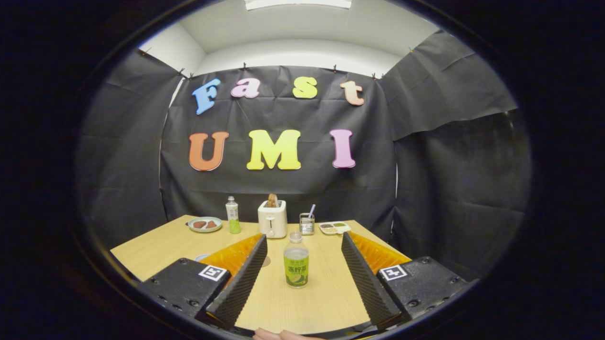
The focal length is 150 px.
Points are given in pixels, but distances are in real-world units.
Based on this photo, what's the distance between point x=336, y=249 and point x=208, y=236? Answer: About 23 in, straight-line.
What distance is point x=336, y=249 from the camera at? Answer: About 20 in from the camera.
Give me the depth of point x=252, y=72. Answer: Its depth is about 40 in.
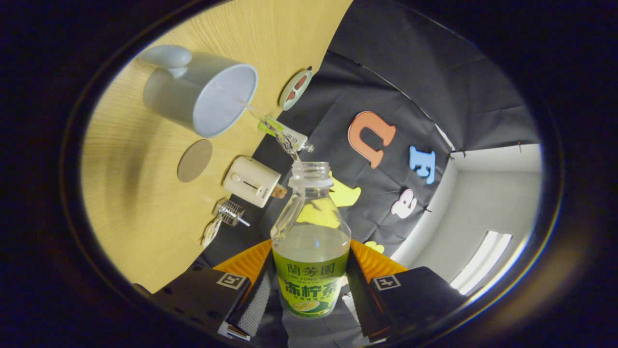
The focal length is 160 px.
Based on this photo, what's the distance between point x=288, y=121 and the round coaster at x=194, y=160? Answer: About 20 in, straight-line.
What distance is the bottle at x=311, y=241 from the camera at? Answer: About 4 in from the camera.
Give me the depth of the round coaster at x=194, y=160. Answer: Its depth is about 11 in.
